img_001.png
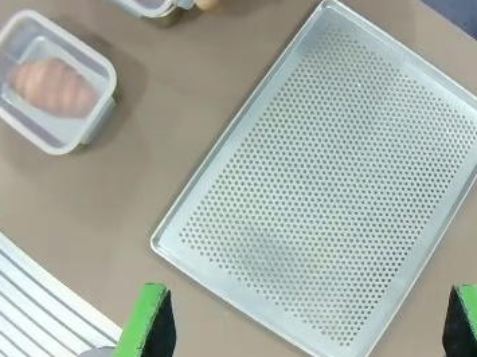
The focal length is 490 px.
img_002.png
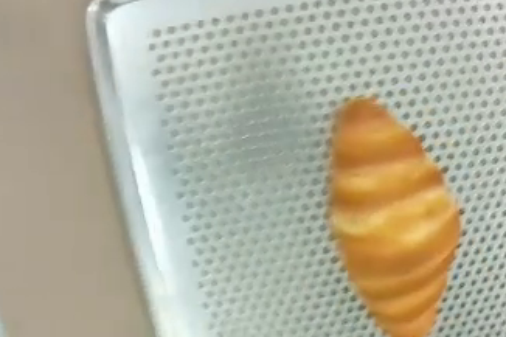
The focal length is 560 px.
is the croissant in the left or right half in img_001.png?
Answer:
left
